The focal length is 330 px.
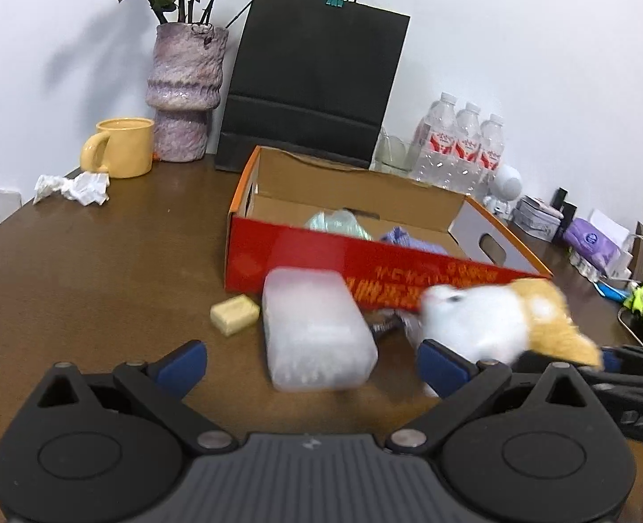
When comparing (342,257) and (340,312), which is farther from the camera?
(342,257)

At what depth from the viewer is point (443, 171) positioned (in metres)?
0.638

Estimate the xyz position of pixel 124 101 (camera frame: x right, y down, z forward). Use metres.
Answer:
(-0.401, -0.328, 0.535)

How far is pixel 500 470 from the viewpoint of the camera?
0.148 ft

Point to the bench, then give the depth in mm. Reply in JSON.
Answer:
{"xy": [93, 274], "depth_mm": 242}

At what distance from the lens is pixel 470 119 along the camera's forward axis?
59.0 centimetres

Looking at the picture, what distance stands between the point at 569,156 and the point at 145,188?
3.157 feet

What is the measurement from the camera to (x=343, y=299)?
235 millimetres

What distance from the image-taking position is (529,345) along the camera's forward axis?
0.537ft

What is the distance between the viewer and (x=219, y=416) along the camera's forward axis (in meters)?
0.174

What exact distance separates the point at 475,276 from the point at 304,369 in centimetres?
18.4

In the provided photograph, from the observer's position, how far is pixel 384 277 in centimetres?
26.7

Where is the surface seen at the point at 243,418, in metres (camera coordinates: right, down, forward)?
(-0.046, 0.093, 0.178)

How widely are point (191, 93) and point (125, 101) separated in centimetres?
22.0

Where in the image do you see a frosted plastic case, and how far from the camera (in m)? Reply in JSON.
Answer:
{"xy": [319, 328], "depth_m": 0.200}

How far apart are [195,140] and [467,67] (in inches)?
22.14

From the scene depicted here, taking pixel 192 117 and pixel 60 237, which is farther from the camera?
pixel 192 117

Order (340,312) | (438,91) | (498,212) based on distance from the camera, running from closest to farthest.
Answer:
(340,312)
(438,91)
(498,212)

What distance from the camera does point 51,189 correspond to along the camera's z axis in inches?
12.51
